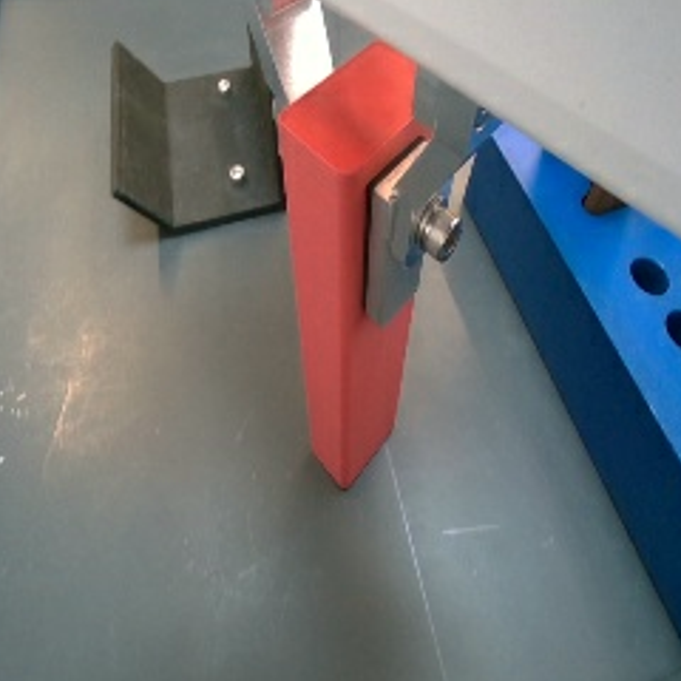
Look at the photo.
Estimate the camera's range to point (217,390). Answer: It's about 0.247 metres away.
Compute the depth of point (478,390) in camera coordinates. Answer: The depth is 0.252 metres.
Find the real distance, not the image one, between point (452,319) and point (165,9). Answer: My estimate is 0.341 metres.
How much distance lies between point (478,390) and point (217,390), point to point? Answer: Just about 0.147 metres.
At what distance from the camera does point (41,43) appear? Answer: Its depth is about 0.374 metres.
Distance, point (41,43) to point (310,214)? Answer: Around 0.384 metres.
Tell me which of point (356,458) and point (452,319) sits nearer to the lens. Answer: Point (356,458).
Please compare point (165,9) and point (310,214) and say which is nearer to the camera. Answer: Point (310,214), I think.
